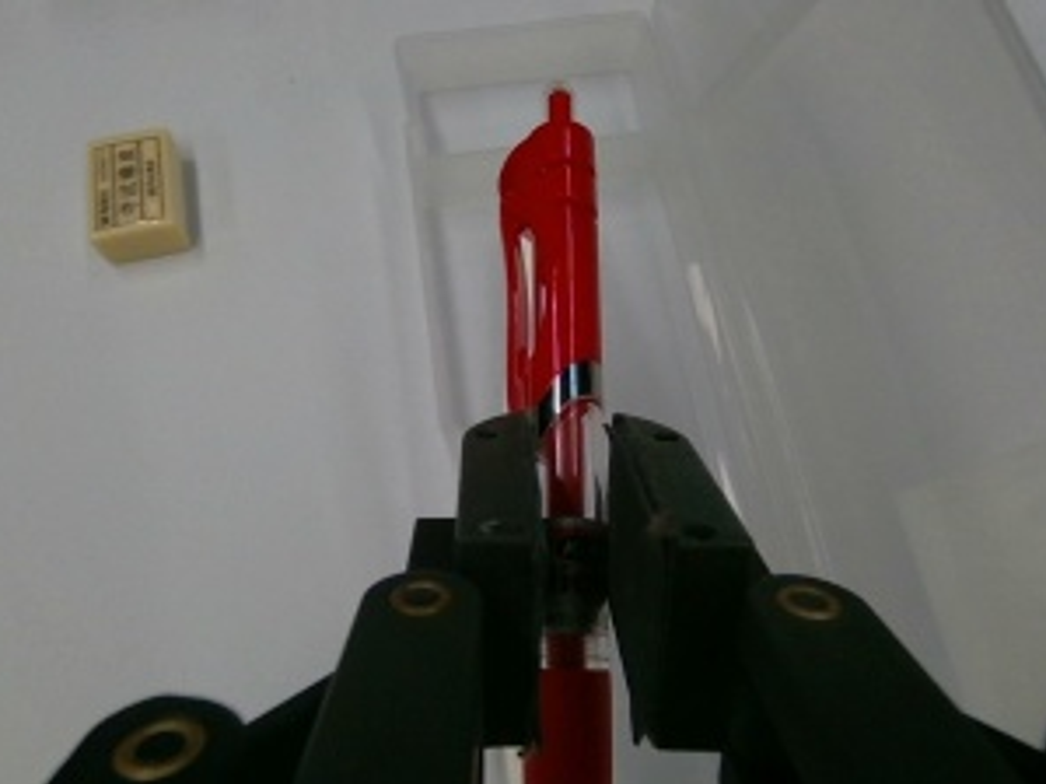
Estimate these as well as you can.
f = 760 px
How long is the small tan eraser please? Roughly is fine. ~35 millimeters.
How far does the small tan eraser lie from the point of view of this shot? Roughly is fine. ~199 millimeters.
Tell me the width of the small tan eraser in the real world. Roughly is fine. ~24 millimeters.
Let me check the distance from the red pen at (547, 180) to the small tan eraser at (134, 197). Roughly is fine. ~145 millimeters.
